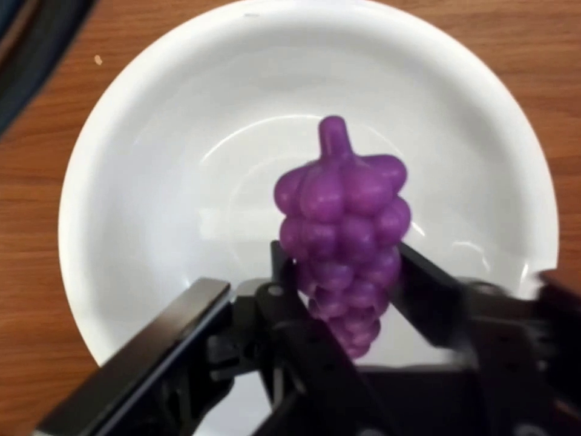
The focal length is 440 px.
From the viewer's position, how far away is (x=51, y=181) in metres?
0.27

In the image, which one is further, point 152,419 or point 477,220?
point 477,220

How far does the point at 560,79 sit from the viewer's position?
24.3cm

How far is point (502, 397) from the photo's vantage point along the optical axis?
7.8 cm

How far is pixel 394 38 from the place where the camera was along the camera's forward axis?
6.77 inches

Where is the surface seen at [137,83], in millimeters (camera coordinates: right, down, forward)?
(-64, -57, 184)

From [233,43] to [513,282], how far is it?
0.16 m

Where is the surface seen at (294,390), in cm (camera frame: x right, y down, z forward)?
(0.1, 3.5, 8.9)

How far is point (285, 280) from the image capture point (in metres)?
0.13

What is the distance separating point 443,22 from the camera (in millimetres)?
243

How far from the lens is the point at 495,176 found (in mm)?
190

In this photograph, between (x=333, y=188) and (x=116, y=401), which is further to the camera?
(x=333, y=188)

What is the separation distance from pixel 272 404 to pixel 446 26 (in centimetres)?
21.7

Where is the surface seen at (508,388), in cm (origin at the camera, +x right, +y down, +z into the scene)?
(3.9, 3.0, 8.1)

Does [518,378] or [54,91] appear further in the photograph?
[54,91]

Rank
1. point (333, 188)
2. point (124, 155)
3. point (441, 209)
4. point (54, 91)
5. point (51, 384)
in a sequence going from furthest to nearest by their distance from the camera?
point (51, 384)
point (54, 91)
point (441, 209)
point (124, 155)
point (333, 188)

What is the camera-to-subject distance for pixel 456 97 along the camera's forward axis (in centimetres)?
18.1

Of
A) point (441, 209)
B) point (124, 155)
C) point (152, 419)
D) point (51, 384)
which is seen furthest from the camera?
point (51, 384)

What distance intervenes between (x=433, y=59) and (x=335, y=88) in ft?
0.18

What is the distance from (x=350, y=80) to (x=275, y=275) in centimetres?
11.2

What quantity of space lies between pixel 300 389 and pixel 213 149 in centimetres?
18.3

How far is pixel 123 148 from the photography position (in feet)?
0.66

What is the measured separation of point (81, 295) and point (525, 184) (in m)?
0.20
